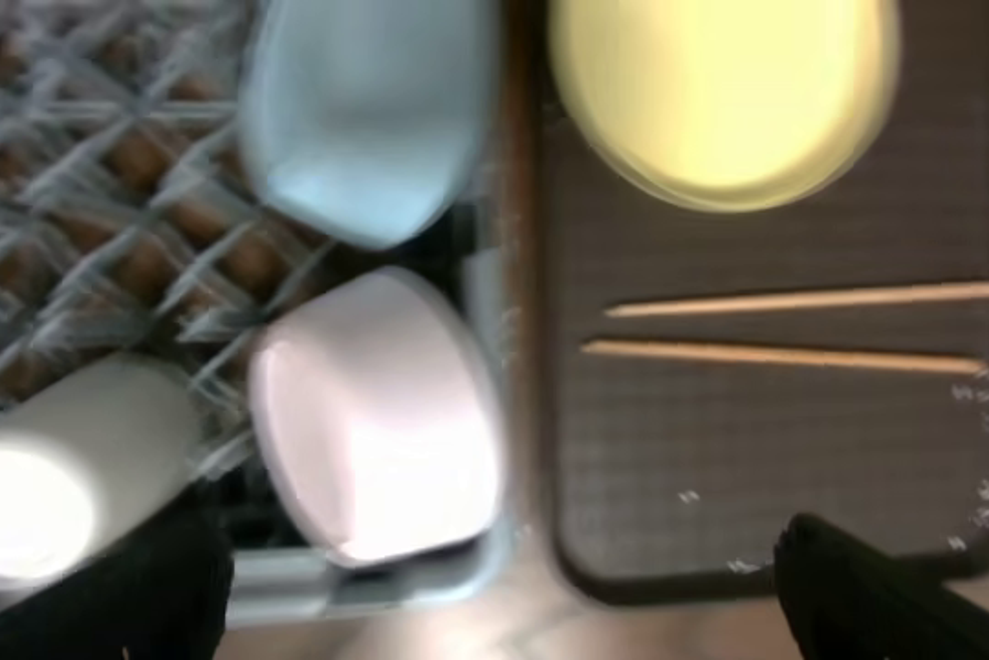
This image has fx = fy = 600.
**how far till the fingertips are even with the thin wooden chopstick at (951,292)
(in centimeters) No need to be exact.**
26

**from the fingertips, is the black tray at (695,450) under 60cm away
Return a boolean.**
true

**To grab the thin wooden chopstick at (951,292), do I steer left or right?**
right

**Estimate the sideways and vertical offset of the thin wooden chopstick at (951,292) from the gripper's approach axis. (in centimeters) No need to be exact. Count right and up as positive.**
[27, -6]

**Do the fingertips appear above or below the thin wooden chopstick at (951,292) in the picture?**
below

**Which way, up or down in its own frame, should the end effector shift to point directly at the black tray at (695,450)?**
down

